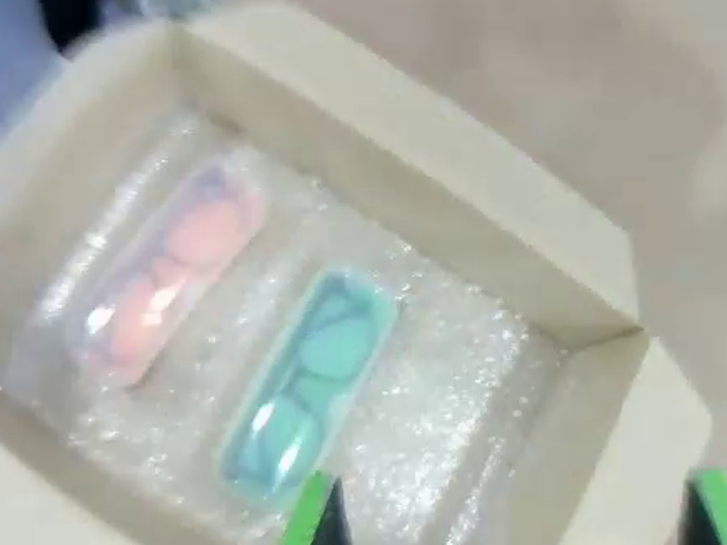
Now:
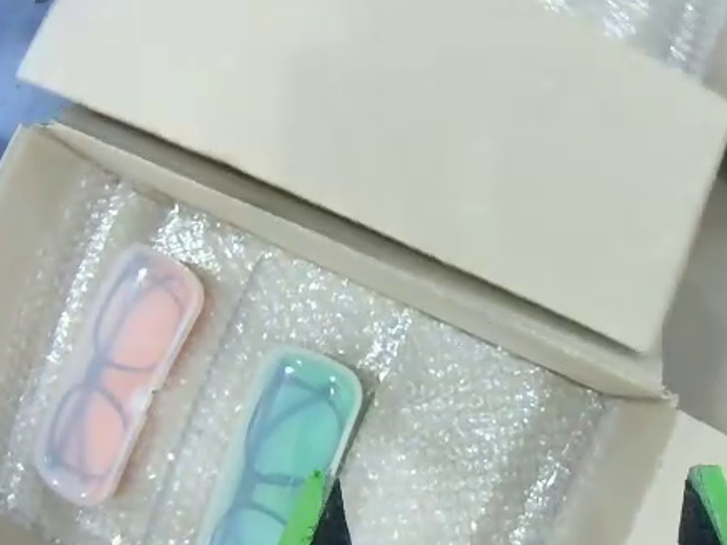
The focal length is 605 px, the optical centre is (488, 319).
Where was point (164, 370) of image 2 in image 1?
[218, 270]
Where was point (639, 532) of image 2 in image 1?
[621, 412]
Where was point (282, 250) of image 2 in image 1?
[341, 192]
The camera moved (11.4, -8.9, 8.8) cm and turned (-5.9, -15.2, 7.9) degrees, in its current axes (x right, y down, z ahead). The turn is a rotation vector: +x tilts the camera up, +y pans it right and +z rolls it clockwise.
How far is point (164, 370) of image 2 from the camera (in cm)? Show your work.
In image 1: (218, 270)
Lens distortion: too large to triangulate
Estimated depth ≈ 33.4 cm
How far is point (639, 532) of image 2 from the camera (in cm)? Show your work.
In image 1: (621, 412)
Lens distortion: too large to triangulate
Estimated depth ≈ 24.5 cm
